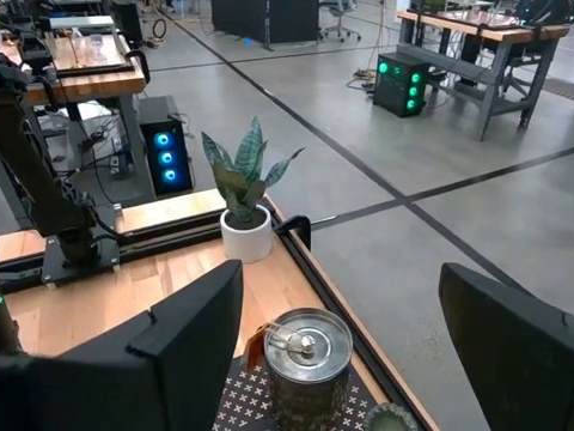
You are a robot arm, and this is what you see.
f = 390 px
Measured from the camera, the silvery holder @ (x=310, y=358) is 0.3 m away.
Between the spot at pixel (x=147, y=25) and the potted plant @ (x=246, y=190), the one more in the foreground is the potted plant @ (x=246, y=190).
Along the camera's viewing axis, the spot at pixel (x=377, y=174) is 2.7 m out.
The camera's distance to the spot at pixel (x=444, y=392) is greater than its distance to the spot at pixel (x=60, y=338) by 0.8 m.
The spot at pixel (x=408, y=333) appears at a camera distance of 1.6 m.
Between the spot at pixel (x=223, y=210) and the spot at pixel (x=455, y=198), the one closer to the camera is the spot at pixel (x=223, y=210).
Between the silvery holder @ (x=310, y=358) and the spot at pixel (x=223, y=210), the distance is 0.6 m.
